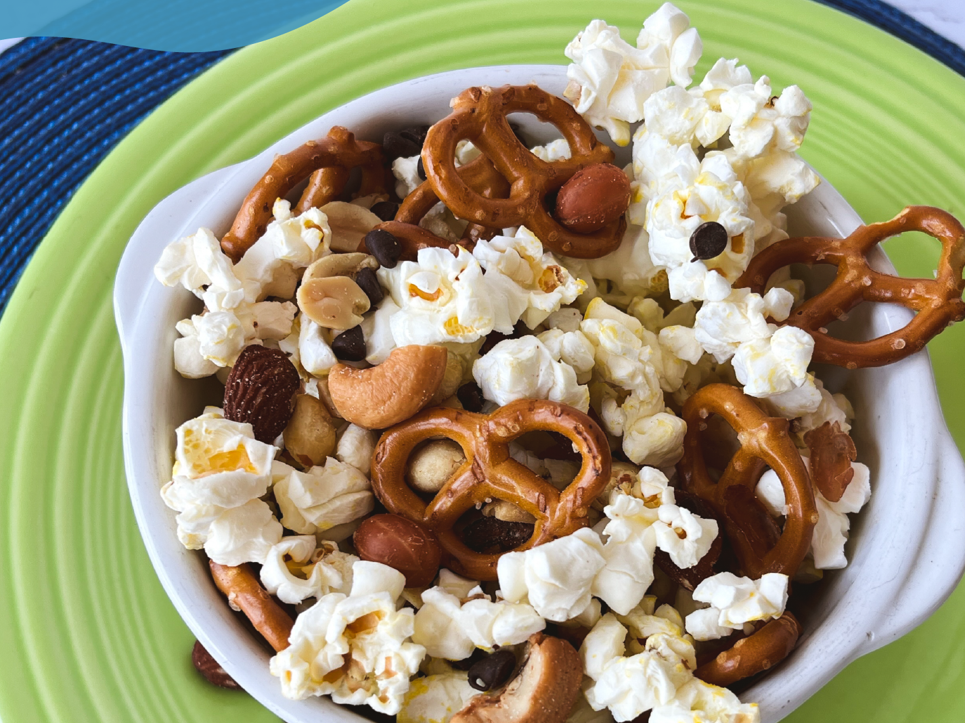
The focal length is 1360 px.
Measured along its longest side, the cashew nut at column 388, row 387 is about 1.0 inches.
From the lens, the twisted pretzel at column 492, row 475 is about 10.8 inches away.
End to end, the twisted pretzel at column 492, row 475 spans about 1.9 inches.
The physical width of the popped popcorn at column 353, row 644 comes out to 1.0 inches.
